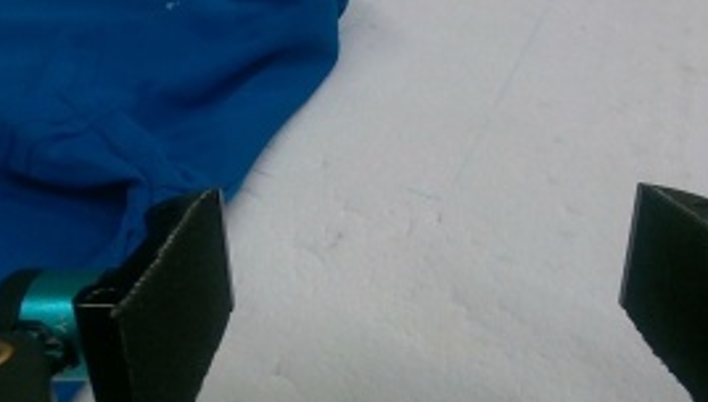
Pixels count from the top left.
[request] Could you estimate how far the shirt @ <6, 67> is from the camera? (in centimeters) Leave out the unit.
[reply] 22.2
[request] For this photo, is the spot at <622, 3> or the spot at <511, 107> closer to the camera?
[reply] spot at <511, 107>
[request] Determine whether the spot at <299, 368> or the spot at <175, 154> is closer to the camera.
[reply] spot at <299, 368>
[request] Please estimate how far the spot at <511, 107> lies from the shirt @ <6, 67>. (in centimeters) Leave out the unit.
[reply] 19.0
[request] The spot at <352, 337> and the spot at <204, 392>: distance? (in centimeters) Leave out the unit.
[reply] 3.7
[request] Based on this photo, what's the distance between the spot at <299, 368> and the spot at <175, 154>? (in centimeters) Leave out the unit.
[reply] 8.6
